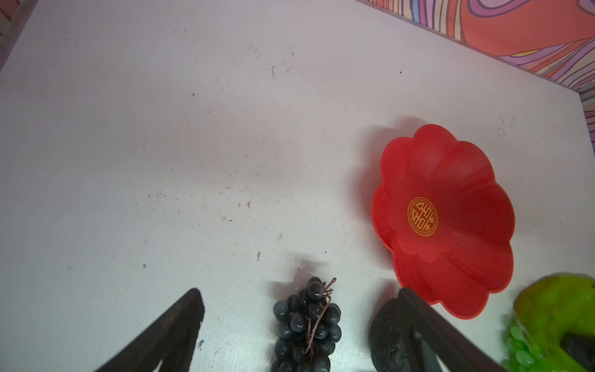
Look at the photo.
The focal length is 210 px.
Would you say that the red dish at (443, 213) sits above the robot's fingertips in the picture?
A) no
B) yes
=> B
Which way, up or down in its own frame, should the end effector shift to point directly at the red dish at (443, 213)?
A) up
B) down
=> B
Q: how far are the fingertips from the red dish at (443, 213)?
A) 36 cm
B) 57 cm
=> A
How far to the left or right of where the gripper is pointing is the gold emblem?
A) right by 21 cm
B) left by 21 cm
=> A
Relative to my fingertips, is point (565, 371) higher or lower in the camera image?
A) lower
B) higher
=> A
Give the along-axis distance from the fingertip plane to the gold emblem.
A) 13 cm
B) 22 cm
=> B
